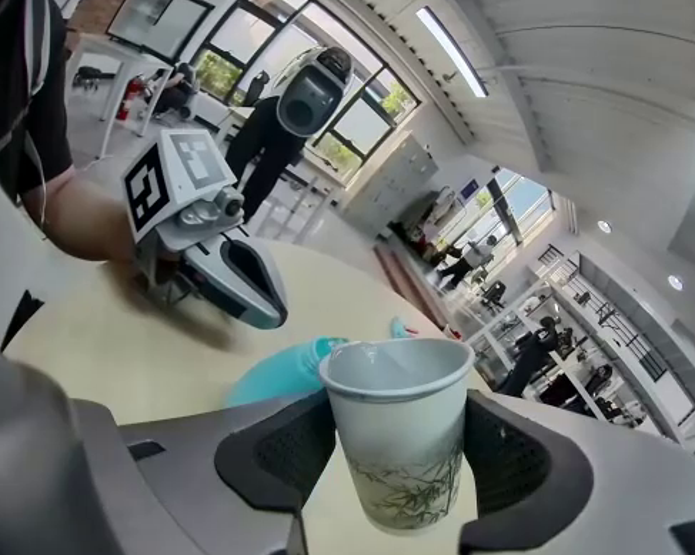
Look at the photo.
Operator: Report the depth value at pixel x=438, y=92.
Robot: 283.2 centimetres.
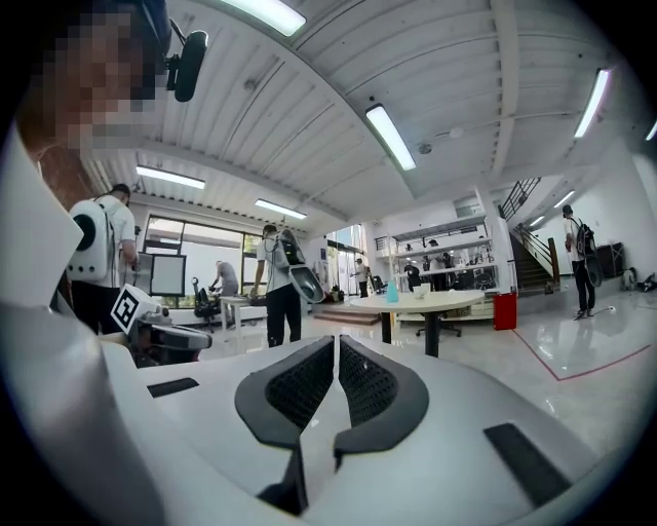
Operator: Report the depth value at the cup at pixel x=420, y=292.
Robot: 90.9 centimetres.
